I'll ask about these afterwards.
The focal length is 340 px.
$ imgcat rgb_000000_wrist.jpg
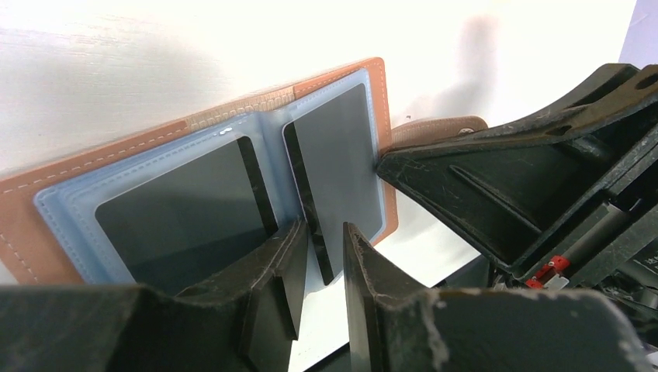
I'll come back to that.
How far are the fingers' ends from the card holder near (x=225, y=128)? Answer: Roughly 0.059 m.
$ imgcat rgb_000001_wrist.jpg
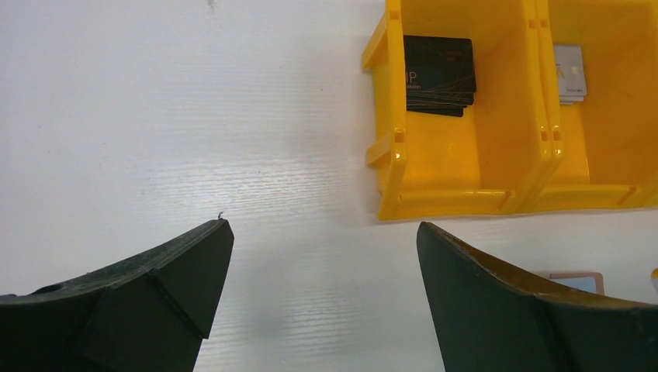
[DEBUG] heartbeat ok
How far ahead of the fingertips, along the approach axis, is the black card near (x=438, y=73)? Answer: Roughly 0.197 m.
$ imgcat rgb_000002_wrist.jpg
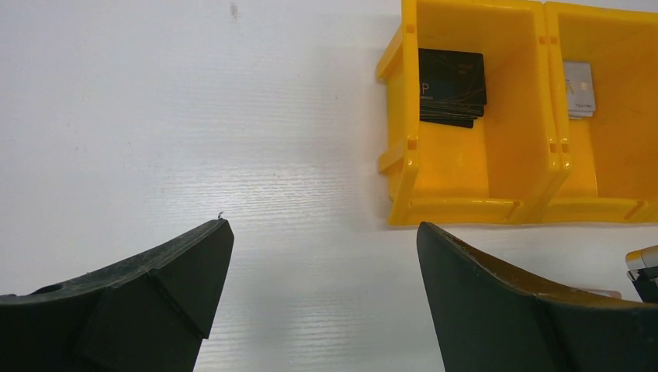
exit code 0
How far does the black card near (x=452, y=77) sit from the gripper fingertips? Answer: Roughly 0.240 m.
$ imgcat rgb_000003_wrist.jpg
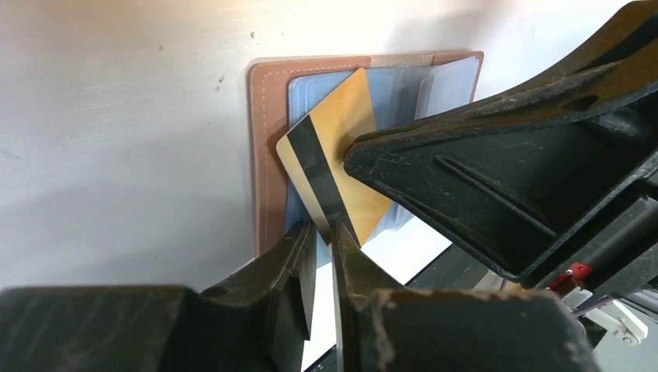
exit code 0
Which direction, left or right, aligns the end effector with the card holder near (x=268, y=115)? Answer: Left.
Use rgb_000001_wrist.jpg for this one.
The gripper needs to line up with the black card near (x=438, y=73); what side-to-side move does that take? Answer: Right 0.099 m.
